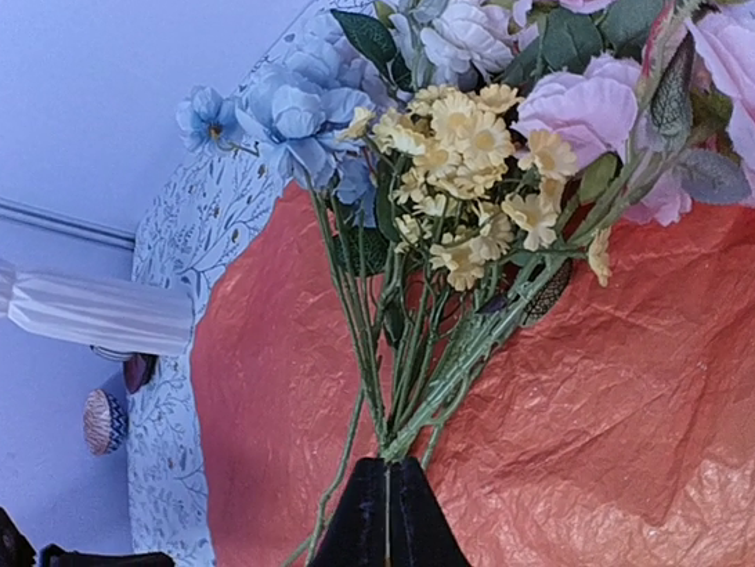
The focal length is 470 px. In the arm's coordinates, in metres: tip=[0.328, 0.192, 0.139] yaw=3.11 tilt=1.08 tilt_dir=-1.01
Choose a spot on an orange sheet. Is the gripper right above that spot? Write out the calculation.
Orange sheet: at (640, 429)
Where the gripper would land: (596, 430)
Offset right in the picture ≈ 0.020 m
Offset up in the picture ≈ -0.001 m
Picture right, in the arm's axes = (cos(yaw), sin(yaw)) = (cos(3.11), sin(3.11)) = (-1.000, 0.032)
Picture up, in the arm's axes = (-sin(yaw), cos(yaw)) = (-0.032, -1.000)
Move = offset right * picture right + offset up * picture up = 0.020 * (-1.000, 0.032) + (-0.001) * (-0.032, -1.000) = (-0.020, 0.002) m
New position = tip + move = (0.328, 0.192) + (-0.020, 0.002) = (0.308, 0.194) m
Length of the move = sqrt((-0.020)^2 + 0.002^2) = 0.02010 m
Lined up (within 0.02 m)? 0.02010 >= 0.02, so no
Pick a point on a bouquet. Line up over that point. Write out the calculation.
Bouquet: at (541, 87)
Where the gripper would land: (596, 430)
Offset right in the picture ≈ 0.023 m (measured in the arm's xy plane; from this camera angle, the point appears left of the landing spot)
Offset up in the picture ≈ 0.126 m
Picture right, in the arm's axes = (cos(yaw), sin(yaw)) = (cos(3.11), sin(3.11)) = (-1.000, 0.032)
Picture up, in the arm's axes = (-sin(yaw), cos(yaw)) = (-0.032, -1.000)
Move = offset right * picture right + offset up * picture up = 0.023 * (-1.000, 0.032) + 0.126 * (-0.032, -1.000) = (-0.027, -0.125) m
New position = tip + move = (0.328, 0.192) + (-0.027, -0.125) = (0.301, 0.067) m
Length of the move = sqrt((-0.027)^2 + (-0.125)^2) = 0.128 m
Lined up before the move (within 0.02 m)? 0.128 >= 0.02, so no
